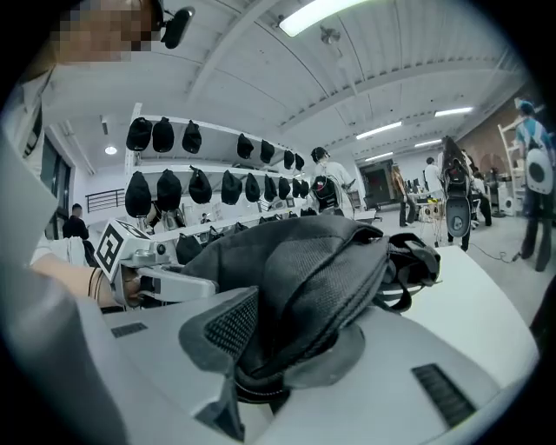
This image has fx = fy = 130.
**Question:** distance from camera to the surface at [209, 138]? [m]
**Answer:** 1.02 m

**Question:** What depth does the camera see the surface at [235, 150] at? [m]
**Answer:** 1.36 m

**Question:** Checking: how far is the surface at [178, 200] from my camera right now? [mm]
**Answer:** 683 mm

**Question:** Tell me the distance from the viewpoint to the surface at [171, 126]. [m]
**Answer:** 0.60 m

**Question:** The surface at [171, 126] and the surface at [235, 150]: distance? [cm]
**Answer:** 82 cm

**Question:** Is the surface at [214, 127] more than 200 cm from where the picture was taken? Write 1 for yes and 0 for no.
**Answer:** 0

